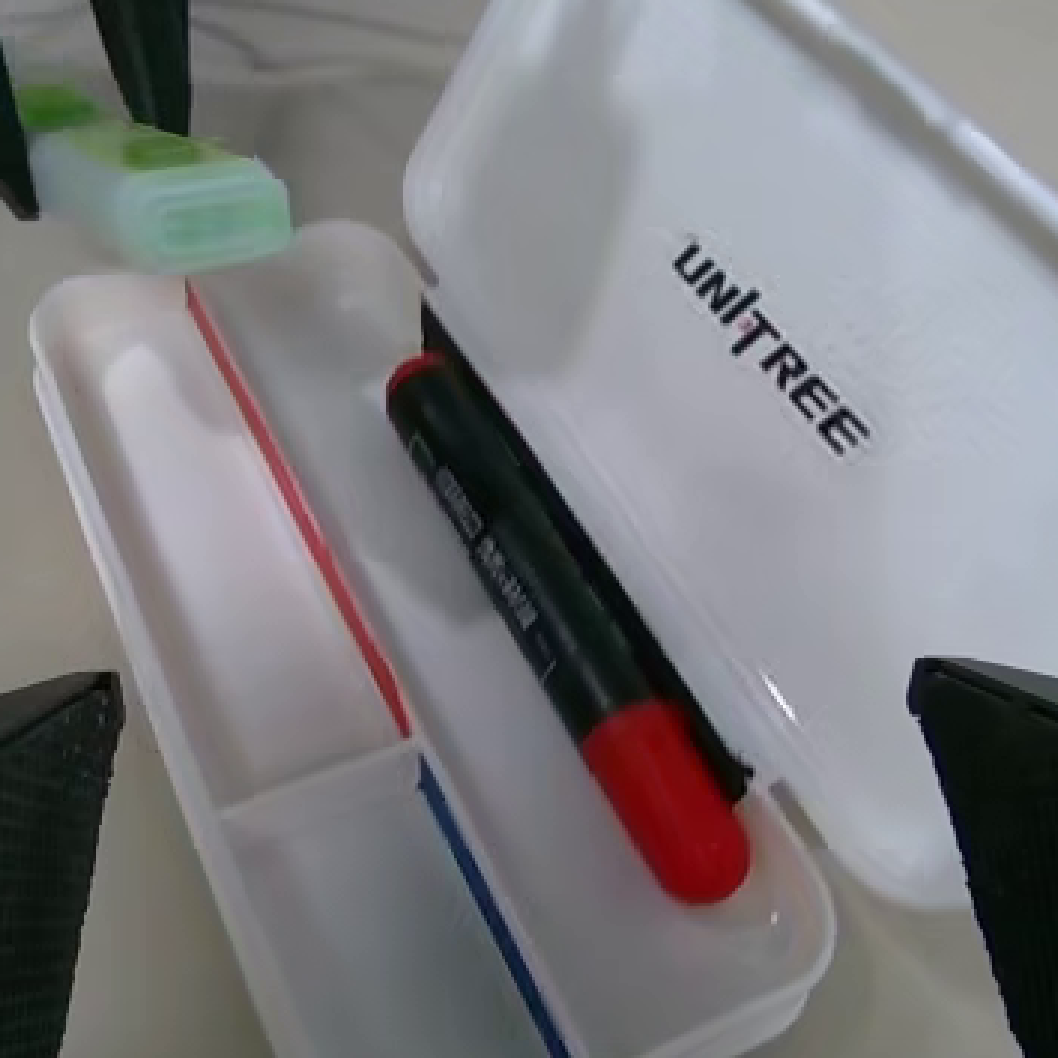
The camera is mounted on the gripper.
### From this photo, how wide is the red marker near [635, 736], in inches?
0.6 inches

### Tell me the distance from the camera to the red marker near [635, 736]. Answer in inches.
7.6 inches

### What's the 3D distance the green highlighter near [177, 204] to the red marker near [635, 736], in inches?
4.4 inches

